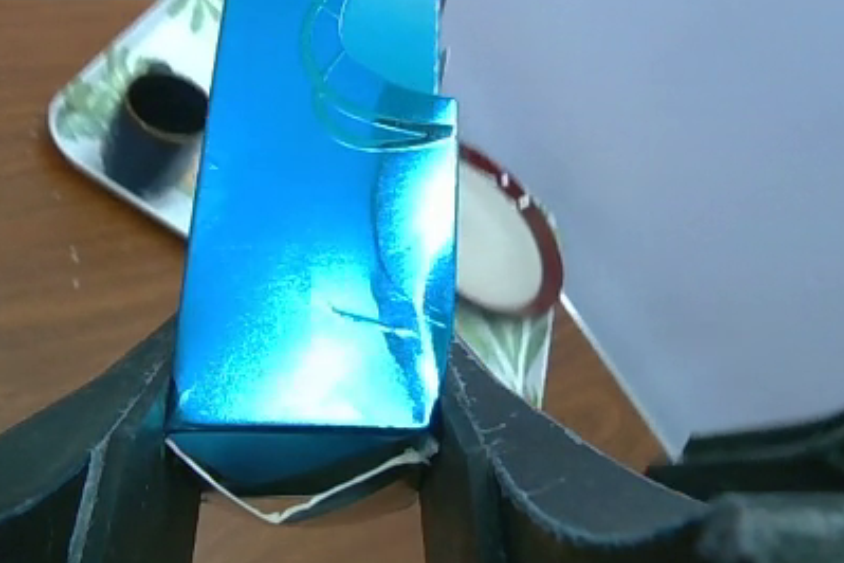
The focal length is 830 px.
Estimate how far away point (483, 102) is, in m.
0.907
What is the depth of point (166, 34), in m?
0.722
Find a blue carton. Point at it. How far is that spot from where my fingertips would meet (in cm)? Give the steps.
Where the fingertips would meet: pixel (312, 329), depth ~ 14.8 cm
Blue carton: pixel (314, 335), depth ~ 11.3 cm
Ahead = object depth - fingertip depth = 11.3 - 14.8 = -3.5 cm
Right of the fingertips ~ 0.2 cm
Down from the fingertips ~ -0.5 cm
Total distance = sqrt(ahead**2 + right**2 + down**2) = sqrt((-3.5)**2 + 0.2**2 + (-0.5)**2) = 3.5 cm
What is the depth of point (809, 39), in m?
0.673
